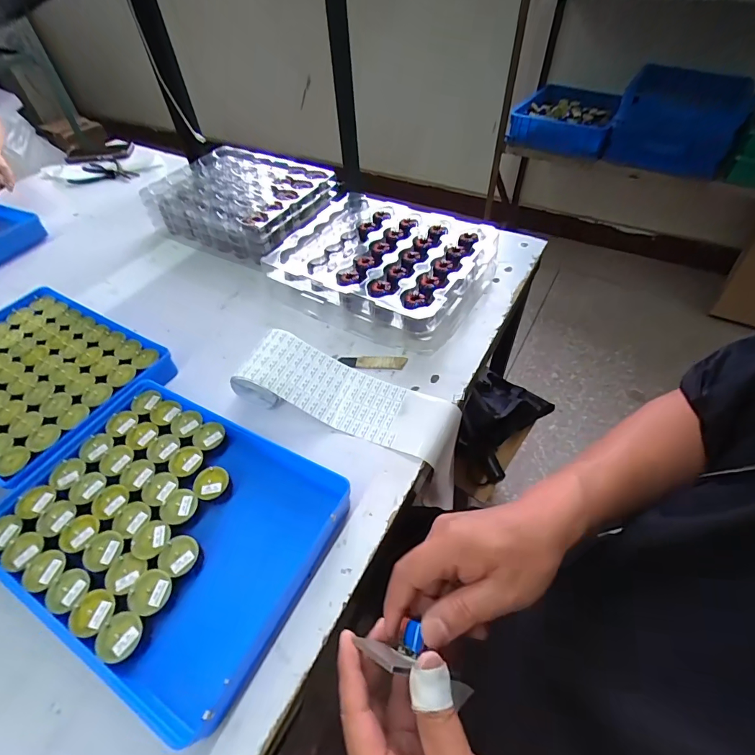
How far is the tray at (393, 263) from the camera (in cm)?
65.0
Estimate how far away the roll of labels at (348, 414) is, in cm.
50.4
